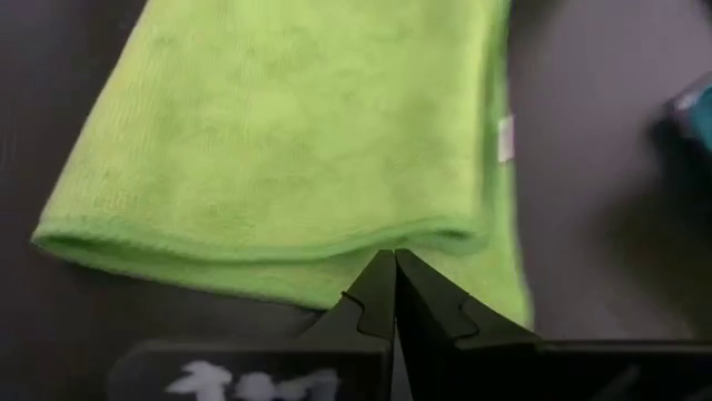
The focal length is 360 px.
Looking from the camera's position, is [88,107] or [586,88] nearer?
[88,107]

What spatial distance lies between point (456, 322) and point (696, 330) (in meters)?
0.206

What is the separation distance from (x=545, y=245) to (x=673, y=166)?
0.469 feet

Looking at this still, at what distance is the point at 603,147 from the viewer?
0.739 ft

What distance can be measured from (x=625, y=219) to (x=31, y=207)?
10.61 inches

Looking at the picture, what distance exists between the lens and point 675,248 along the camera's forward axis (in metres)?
0.207

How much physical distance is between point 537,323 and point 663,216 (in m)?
0.128

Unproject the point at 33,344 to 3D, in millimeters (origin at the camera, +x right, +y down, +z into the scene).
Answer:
(-90, 40, 100)

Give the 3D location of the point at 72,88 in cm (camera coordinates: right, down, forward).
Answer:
(-10.4, -4.2, 13.1)

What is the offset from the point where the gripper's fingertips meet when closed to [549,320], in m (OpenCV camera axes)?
(0.074, 0.034, 0.050)

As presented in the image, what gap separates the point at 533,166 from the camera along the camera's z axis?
0.644 feet

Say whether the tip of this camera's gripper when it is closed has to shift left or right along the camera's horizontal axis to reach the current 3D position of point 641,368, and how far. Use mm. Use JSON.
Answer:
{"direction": "right", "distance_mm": 18}

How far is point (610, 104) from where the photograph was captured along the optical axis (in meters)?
0.248

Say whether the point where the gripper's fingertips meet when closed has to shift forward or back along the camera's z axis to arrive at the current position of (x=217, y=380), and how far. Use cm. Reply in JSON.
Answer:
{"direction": "back", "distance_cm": 7.2}

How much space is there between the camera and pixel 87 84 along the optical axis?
13.4cm

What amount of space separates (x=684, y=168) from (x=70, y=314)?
341mm

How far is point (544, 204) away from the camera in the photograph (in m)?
0.188

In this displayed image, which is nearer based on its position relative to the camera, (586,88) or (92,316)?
(92,316)

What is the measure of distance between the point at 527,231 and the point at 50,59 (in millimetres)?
212

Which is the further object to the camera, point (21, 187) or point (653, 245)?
point (653, 245)

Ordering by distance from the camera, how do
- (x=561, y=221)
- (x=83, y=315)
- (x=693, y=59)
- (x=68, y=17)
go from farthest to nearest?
(x=693, y=59) → (x=561, y=221) → (x=68, y=17) → (x=83, y=315)

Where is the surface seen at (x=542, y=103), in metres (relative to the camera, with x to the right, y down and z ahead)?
(0.114, -0.061, 0.222)

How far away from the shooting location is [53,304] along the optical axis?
0.105m

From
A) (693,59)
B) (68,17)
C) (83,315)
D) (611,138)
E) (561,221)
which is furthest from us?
(693,59)

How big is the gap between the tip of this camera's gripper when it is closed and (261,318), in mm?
51

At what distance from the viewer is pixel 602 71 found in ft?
0.858

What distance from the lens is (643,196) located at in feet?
0.713
